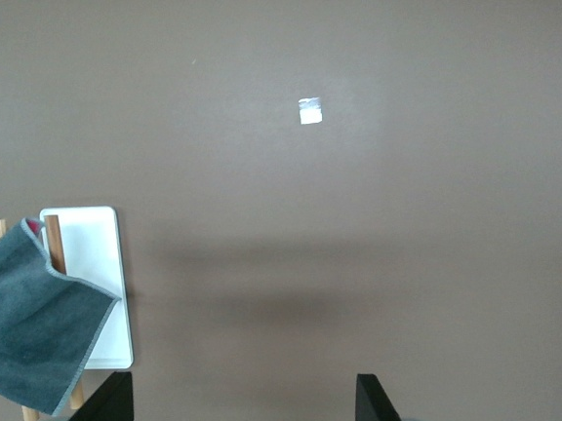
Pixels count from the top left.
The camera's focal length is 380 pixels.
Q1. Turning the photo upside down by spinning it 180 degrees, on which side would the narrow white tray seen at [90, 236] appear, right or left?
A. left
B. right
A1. B. right

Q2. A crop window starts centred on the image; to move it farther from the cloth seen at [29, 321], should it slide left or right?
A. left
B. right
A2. B. right

